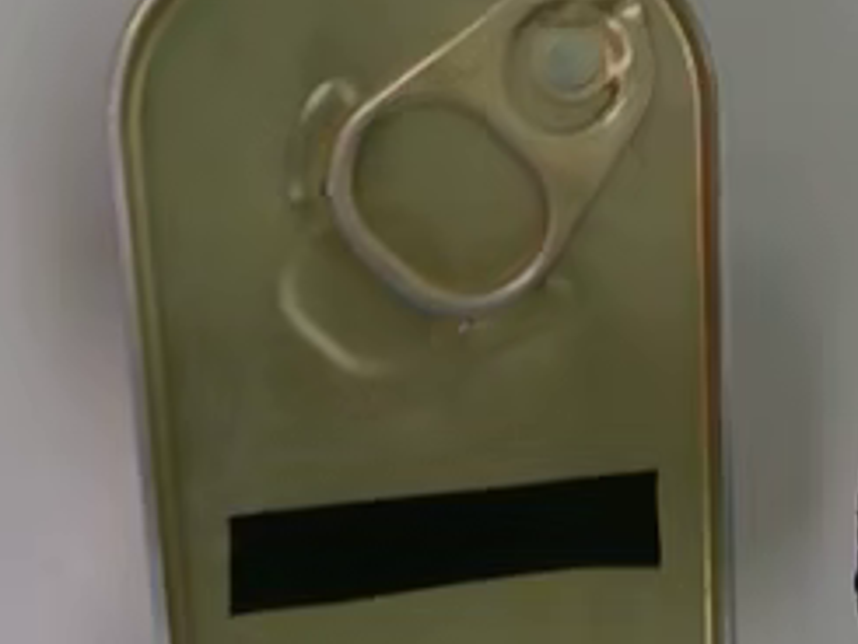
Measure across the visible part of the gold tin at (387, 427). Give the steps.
Physical span ~ 5.5 cm
Endpoints: (145, 433), (719, 419)
Apparent span = sqrt((719 - 145)**2 + (433 - 419)**2) = 574 px
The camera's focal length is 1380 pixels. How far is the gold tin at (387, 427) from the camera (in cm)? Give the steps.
Depth = focal length * physical span / apparent span = 1380 * 5.5 / 574 = 13.2 cm
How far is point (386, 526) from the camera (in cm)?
13.2
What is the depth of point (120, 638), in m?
0.178
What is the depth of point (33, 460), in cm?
17.1
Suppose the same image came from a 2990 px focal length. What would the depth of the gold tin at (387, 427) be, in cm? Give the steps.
Depth = focal length * physical span / apparent span = 2990 * 5.5 / 574 = 28.6 cm
